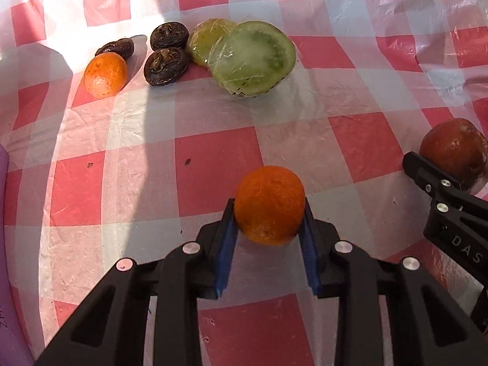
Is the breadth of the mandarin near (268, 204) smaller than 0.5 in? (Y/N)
N.
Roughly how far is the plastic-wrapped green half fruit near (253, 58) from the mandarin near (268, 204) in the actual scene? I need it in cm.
Approximately 10.3 cm.
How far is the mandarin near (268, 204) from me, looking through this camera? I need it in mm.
The mandarin near (268, 204) sits about 96 mm away.
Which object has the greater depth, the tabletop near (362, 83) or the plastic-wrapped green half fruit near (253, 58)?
The tabletop is the farther one.
